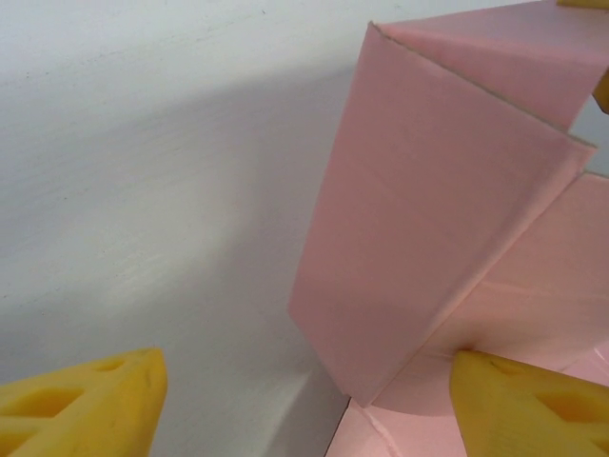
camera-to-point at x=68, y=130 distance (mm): 167
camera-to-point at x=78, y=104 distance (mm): 175
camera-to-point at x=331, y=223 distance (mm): 97
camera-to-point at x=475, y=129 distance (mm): 61
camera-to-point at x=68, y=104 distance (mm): 173
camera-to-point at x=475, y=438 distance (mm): 80
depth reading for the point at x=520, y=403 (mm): 65
